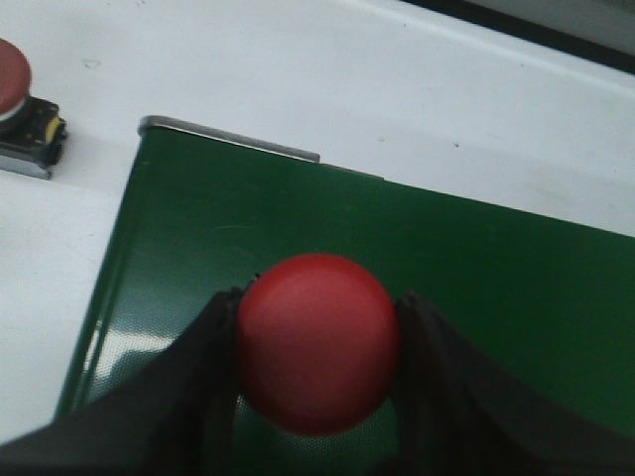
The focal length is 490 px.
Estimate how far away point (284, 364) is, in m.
0.107
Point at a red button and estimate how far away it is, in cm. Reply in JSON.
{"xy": [318, 327], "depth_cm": 10.8}
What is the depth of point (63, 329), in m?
0.241
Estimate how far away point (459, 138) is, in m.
0.335
